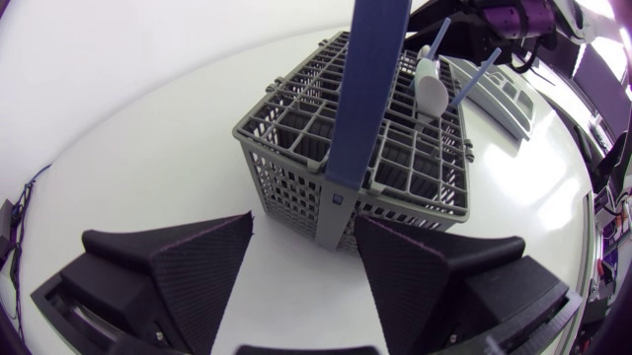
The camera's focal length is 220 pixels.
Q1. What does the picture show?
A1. A grey plastic cutlery basket with a few utensils in it stands on a white table, with dark gripper fingers in the foreground and a long blue object in front of the basket.

Q2. Depth to the spot at [471, 204], please. Answer in a sentence.
A2. Along the camera's viewing axis, the spot at [471, 204] is 9.0 inches out.

Q3. Guess how far the spot at [444, 33] is from the lens. Answer in a sentence.
A3. The spot at [444, 33] appears at a camera distance of 6.0 inches.

Q4. nearer the camera? the spot at [204, 186] or the basket wall at pixel [295, 192]
Answer in a sentence.
A4. Between the spot at [204, 186] and the basket wall at pixel [295, 192], the one more in the foreground is the basket wall at pixel [295, 192].

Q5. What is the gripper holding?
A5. Nothing is held between the gripper's dark fingers.

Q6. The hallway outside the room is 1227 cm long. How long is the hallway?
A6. The hallway is 1227 cm long.

